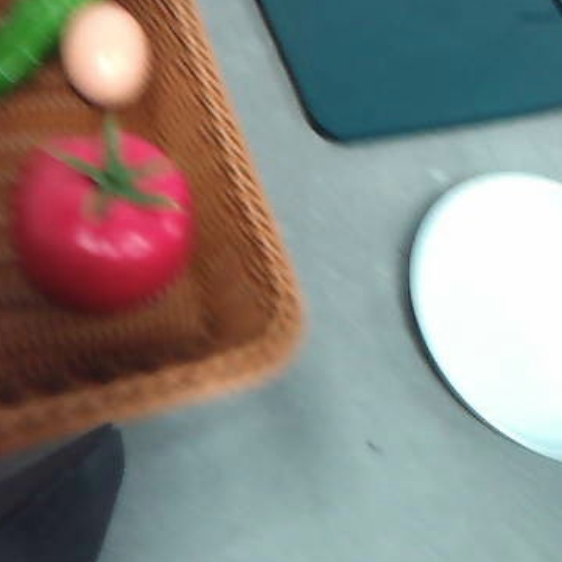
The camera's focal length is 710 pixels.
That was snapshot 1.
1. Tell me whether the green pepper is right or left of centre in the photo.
left
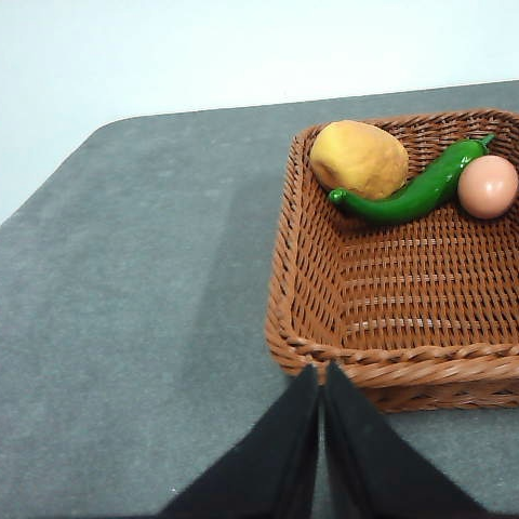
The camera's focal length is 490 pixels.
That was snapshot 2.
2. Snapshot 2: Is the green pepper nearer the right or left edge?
right
